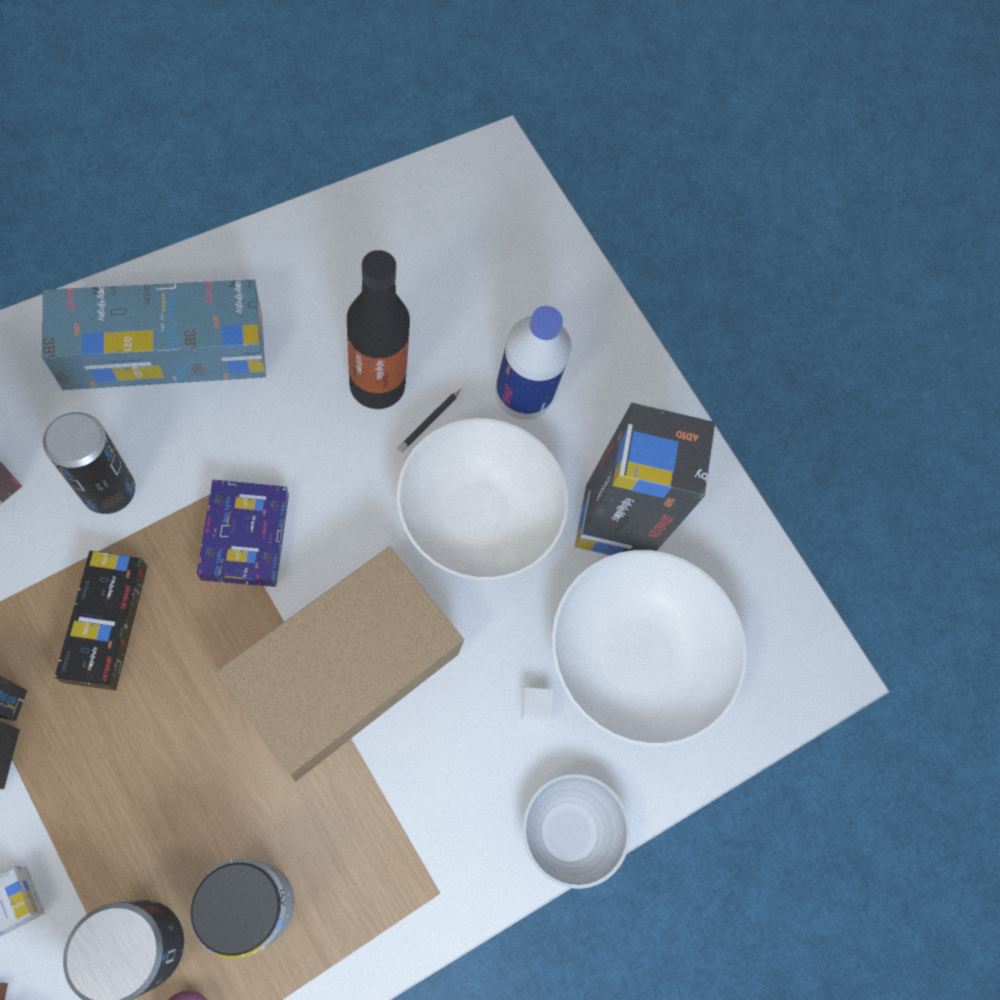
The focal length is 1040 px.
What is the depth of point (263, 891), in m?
0.81
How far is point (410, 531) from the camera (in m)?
1.01
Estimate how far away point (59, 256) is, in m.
2.10
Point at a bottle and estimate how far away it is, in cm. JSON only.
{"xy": [378, 335], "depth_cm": 96.0}
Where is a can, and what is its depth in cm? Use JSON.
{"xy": [123, 950], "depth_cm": 80.1}
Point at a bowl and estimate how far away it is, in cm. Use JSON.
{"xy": [482, 499], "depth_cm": 107.5}
